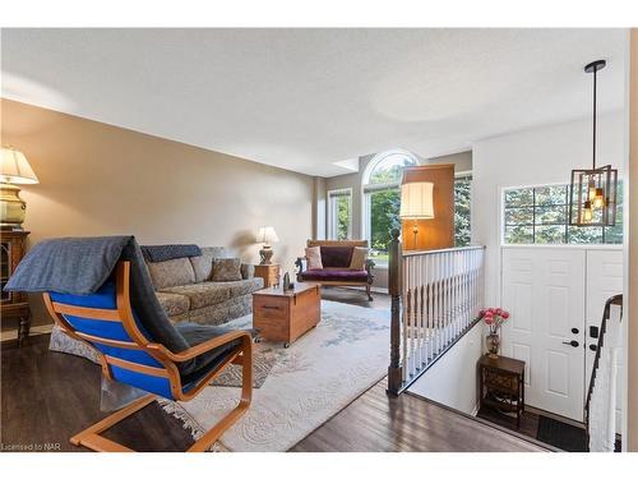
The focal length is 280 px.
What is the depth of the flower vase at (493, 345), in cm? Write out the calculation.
Opposite edges: (492, 332), (492, 358)
True size: about 33.7 cm
Apparent size = 358 - 332 = 26 px
Distance = focal length * true size / apparent size = 280 * 33.7 / 26 = 362.9 cm
